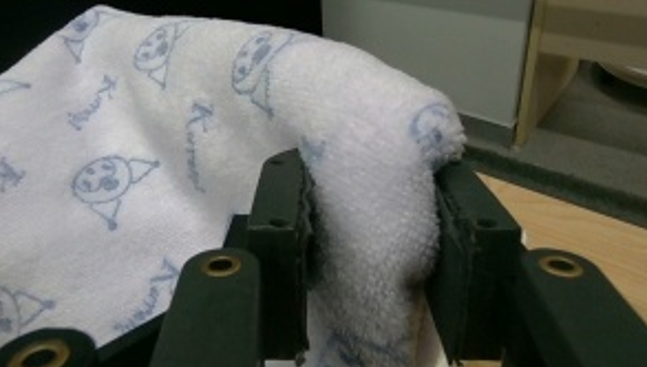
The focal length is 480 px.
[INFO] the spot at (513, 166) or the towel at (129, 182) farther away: The spot at (513, 166)
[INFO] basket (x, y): Not found
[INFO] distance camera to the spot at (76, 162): 151 millimetres
